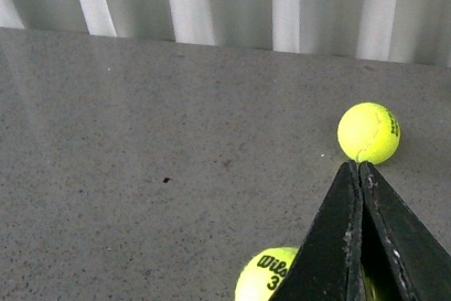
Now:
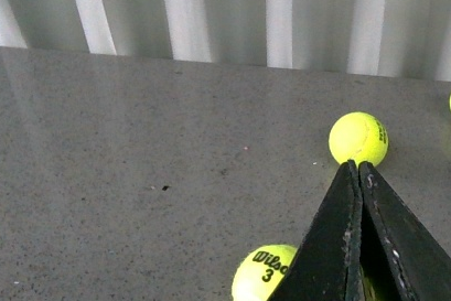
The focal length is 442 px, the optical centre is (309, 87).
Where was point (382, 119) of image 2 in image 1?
[393, 109]
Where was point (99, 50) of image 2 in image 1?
[99, 31]
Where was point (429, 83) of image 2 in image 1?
[442, 70]
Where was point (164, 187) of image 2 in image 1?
[165, 180]
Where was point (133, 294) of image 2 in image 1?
[132, 295]
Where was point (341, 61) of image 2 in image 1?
[350, 45]
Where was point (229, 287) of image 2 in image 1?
[233, 289]
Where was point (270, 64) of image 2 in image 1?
[276, 47]
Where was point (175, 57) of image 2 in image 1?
[178, 40]
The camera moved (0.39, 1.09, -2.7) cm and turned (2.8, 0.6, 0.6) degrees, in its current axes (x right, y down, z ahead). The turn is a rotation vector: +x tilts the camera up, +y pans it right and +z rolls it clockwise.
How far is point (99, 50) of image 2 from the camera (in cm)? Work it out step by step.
Same point in image 1: (99, 31)
Lens distortion: small
With the camera's turn undone = (99, 31) rotated by (-2.8, -0.6, -0.6) degrees = (94, 55)
Shift in x = 94 - 99 = -5 px, too small to triangulate
Depth by eye: about 72.2 cm
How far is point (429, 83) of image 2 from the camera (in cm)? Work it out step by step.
Same point in image 1: (442, 70)
Lens distortion: small
With the camera's turn undone = (442, 70) rotated by (-2.8, -0.6, -0.6) degrees = (437, 90)
Shift in x = 437 - 429 = 8 px, too small to triangulate
Depth by eye: about 69.9 cm
